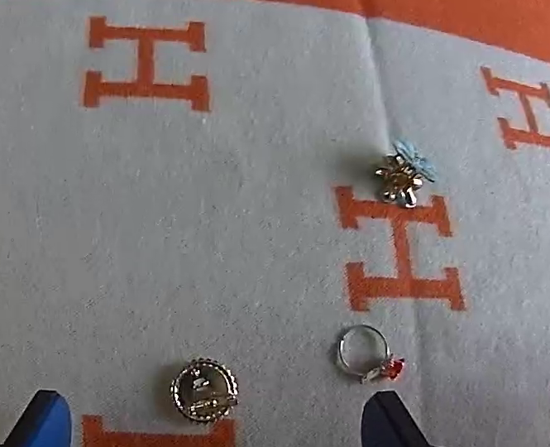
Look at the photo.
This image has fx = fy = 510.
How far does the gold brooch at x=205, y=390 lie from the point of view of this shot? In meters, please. 0.143 m.
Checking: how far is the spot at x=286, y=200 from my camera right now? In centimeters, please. 17.3 cm.
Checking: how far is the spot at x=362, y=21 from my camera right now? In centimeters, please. 21.4 cm.
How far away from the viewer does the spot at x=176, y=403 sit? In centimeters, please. 14.0 cm.
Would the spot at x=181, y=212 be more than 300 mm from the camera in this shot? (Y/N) N.
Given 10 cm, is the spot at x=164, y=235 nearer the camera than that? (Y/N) N.
